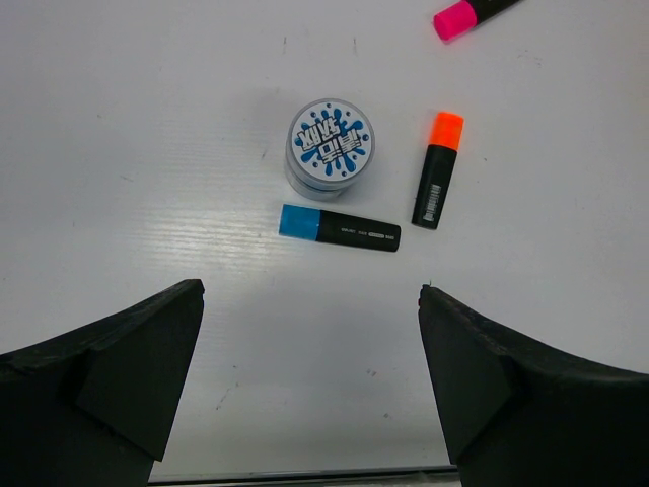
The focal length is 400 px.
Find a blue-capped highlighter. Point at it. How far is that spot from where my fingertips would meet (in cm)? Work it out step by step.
Where the fingertips would meet: pixel (308, 291), depth ≈ 14.9 cm
Blue-capped highlighter: pixel (309, 223), depth ≈ 33.3 cm
Forward = object depth - fingertip depth = 33.3 - 14.9 = 18.4 cm
Right of the fingertips ≈ -0.6 cm
Down from the fingertips ≈ -3.6 cm
Total distance = √(forward² + right² + down²) = √(18.4² + (-0.6)² + (-3.6)²) = 18.8 cm
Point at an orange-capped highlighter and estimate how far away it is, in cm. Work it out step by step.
Position in the image: (447, 131)
Opposite edges: (423, 226), (451, 114)
Size in the image = √((451 - 423)² + (226 - 114)²) = 115 px
Real size ≈ 10.4 cm
Distance = focal length × real size / size in the image = 400 × 10.4 / 115 = 36.2 cm
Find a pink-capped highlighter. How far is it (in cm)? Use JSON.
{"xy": [467, 14], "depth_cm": 36.1}
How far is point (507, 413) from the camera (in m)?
0.077
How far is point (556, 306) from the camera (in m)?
0.374
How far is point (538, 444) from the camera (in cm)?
6.6
